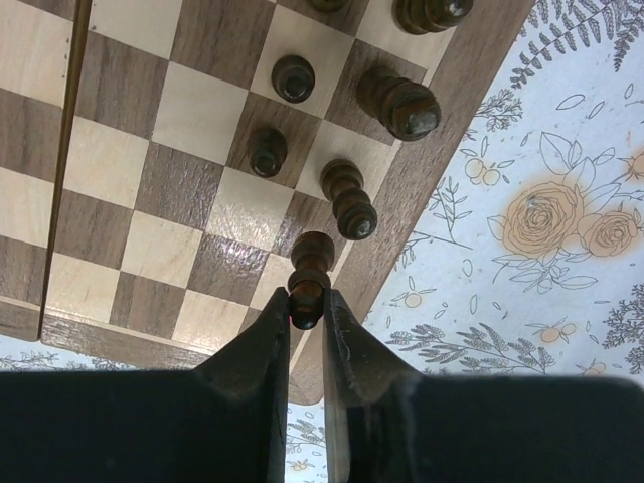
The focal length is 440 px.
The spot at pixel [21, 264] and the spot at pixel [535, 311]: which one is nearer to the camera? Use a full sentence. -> Depth-wise, of the spot at pixel [21, 264] and the spot at pixel [535, 311], the nearer is the spot at pixel [21, 264].
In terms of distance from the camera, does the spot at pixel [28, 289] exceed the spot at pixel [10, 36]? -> Yes.
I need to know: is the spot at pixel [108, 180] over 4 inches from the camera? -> Yes.
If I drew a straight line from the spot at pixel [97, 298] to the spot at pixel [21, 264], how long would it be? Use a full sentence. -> The estimated distance from the spot at pixel [21, 264] to the spot at pixel [97, 298] is 1.3 inches.
